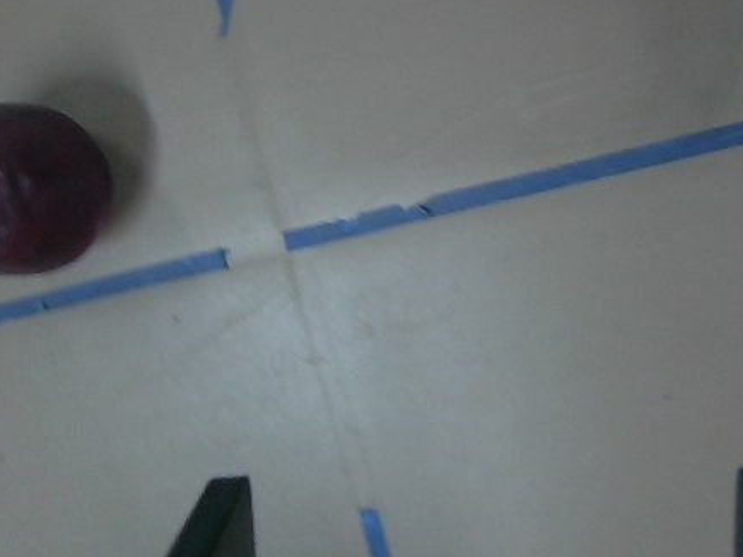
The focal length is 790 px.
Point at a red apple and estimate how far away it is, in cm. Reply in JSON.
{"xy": [7, 190], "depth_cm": 31.9}
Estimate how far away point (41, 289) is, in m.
0.399
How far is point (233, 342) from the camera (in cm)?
38.8
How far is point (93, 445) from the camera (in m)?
0.407
